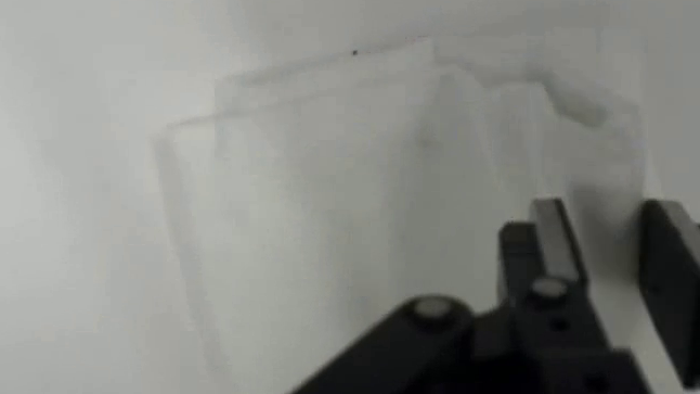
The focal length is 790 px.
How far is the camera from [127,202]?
0.307 meters

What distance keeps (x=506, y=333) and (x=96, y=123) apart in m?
0.216

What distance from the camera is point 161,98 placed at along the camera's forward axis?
0.961 ft

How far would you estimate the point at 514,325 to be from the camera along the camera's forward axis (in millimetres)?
124

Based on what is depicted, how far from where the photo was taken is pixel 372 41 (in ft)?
0.889

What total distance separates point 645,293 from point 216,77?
0.174 meters

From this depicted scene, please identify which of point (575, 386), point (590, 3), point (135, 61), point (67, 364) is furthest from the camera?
point (67, 364)

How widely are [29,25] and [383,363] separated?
234mm

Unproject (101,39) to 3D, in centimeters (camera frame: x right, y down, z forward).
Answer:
(-8.6, -5.5, 29.1)

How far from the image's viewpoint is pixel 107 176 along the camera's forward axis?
306mm

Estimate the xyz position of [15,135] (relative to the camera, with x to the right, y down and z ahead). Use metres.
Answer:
(-0.120, -0.023, 0.308)

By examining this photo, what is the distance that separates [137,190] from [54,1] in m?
0.071

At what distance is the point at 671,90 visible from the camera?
256 mm

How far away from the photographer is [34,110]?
11.97 inches

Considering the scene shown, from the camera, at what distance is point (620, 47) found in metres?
0.255

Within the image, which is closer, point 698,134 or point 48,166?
point 698,134

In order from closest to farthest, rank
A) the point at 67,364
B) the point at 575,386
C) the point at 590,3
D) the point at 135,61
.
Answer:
the point at 575,386, the point at 590,3, the point at 135,61, the point at 67,364

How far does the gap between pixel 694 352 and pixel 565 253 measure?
2.9 cm

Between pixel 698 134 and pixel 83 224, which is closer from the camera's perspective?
pixel 698 134

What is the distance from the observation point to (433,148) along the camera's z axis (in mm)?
237

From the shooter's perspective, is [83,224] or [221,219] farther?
[83,224]

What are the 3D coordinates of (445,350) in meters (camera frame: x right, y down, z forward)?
(0.014, 0.021, 0.111)

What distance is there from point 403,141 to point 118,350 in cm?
15.4
